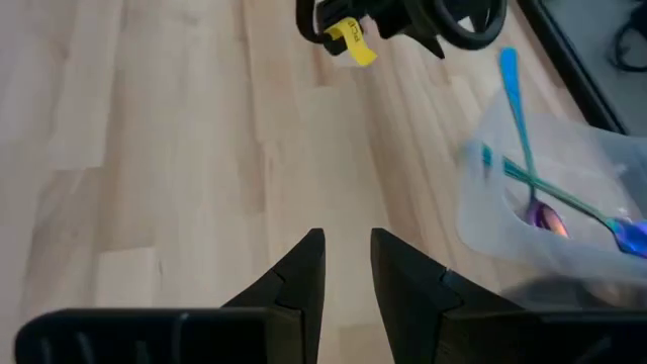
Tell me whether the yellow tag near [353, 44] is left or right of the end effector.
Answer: right
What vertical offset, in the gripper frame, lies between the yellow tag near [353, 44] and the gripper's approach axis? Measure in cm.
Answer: 6.8 cm up
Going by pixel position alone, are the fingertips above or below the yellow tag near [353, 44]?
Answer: below
